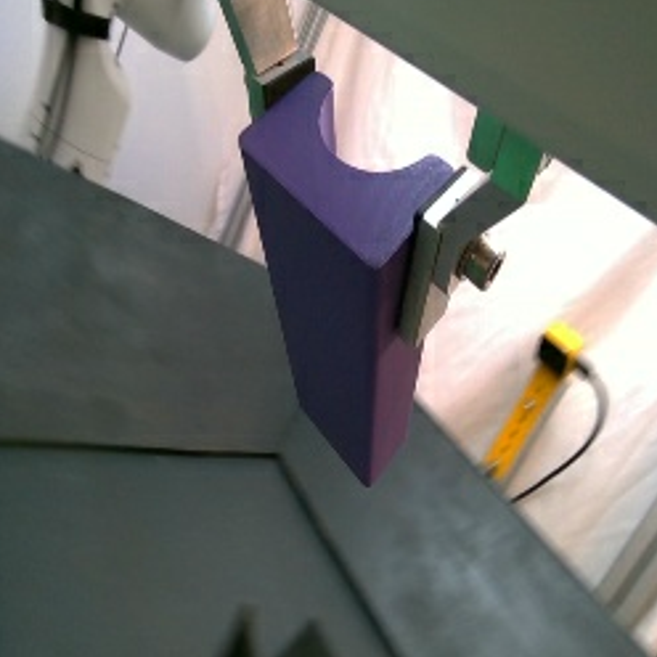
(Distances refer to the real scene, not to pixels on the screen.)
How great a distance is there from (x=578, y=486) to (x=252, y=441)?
444 mm

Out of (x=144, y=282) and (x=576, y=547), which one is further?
(x=576, y=547)

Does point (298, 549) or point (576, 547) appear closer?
point (298, 549)

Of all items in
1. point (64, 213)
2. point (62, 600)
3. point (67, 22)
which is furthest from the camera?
point (67, 22)

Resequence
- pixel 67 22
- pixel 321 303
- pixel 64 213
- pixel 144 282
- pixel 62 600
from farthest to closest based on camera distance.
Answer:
pixel 67 22
pixel 144 282
pixel 64 213
pixel 62 600
pixel 321 303

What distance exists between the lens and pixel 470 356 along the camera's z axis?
0.68 meters

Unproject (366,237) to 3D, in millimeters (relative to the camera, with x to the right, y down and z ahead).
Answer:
(10, -17, 106)

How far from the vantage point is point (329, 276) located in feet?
0.40

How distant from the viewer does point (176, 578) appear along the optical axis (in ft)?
1.18

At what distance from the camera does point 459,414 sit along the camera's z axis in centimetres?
67.3

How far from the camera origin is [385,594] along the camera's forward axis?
47.3cm

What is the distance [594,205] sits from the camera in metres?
0.61

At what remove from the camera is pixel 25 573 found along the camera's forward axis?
288 mm

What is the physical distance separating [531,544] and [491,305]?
287 millimetres

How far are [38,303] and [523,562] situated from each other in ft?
1.82

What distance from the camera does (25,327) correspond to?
367mm

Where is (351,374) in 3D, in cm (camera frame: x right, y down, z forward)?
(0.8, 1.2, 14.8)

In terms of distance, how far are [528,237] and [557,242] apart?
0.143ft

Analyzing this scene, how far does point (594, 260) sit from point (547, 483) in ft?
0.81

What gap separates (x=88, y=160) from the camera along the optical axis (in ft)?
1.84

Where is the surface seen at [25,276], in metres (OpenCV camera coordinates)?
(-0.279, -0.036, 0.372)

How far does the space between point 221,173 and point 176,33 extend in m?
0.54

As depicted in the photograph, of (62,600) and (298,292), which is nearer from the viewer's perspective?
(298,292)
